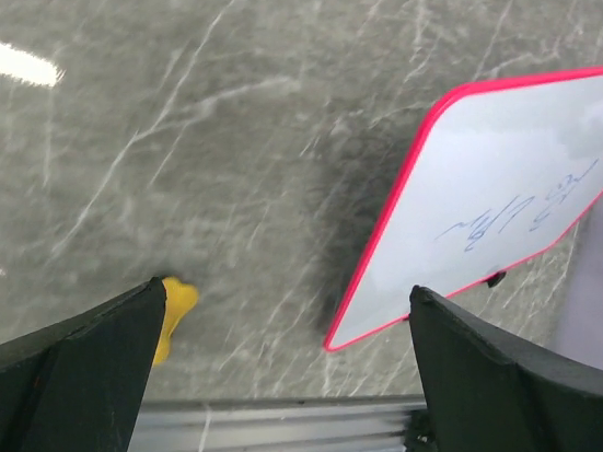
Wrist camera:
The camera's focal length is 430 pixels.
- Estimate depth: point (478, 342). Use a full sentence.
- From the lens, point (478, 342) is about 9.2 centimeters away.
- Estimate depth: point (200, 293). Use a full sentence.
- From the lens, point (200, 293) is about 38.1 centimeters away.
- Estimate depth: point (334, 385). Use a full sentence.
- From the lens, point (334, 385) is about 48.7 centimeters away.
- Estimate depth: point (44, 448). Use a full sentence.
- From the lens, point (44, 448) is about 8.1 centimeters away.
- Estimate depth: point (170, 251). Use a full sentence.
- From the lens, point (170, 251) is about 36.0 centimeters away.
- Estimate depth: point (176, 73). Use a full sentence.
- From the lens, point (176, 73) is about 34.0 centimeters away.
